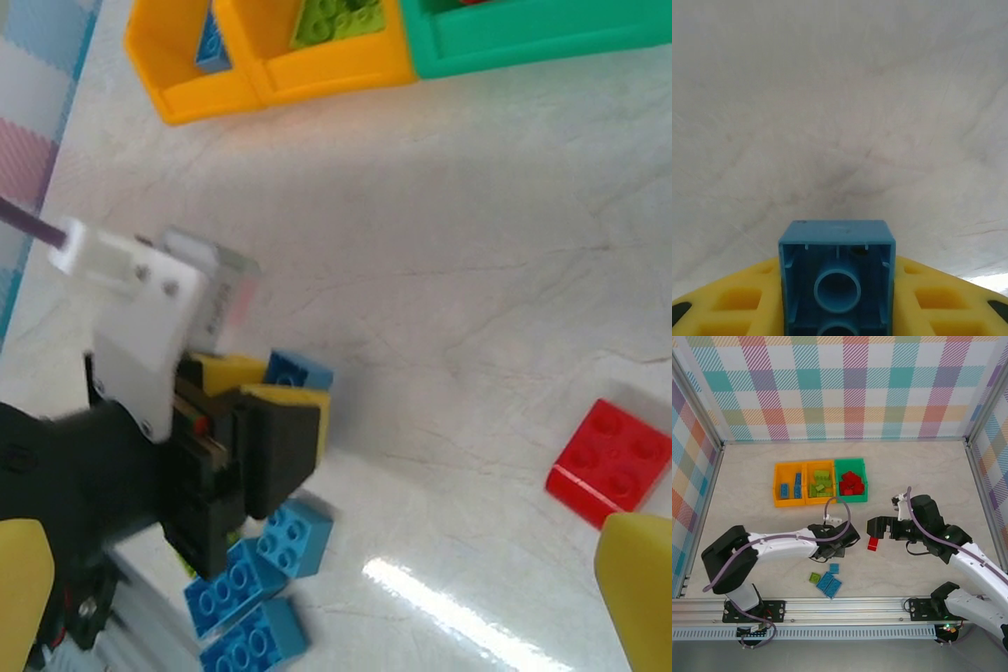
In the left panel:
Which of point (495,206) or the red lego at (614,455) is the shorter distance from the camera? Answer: red lego at (614,455)
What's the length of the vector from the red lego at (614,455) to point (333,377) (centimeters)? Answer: 13.9
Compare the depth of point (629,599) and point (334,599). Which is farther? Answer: point (334,599)
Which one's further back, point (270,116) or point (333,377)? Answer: point (270,116)
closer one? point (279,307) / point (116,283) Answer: point (116,283)
